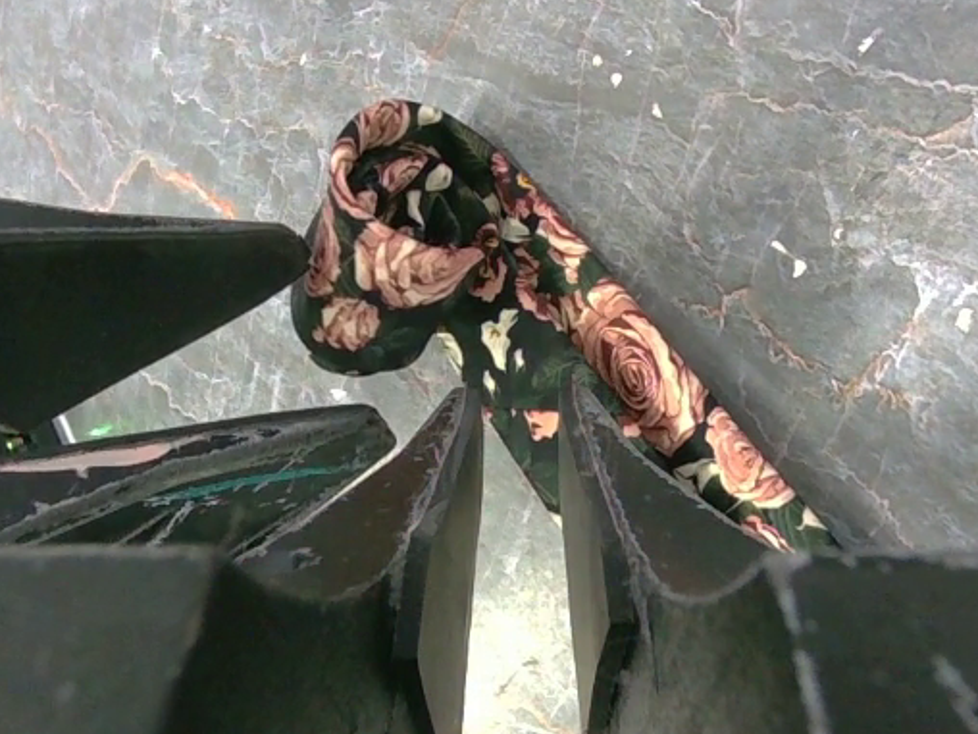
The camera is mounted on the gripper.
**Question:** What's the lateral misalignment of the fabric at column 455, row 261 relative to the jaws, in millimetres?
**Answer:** 14 to the left

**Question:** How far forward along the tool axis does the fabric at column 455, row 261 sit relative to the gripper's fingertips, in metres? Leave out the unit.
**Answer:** 0.038

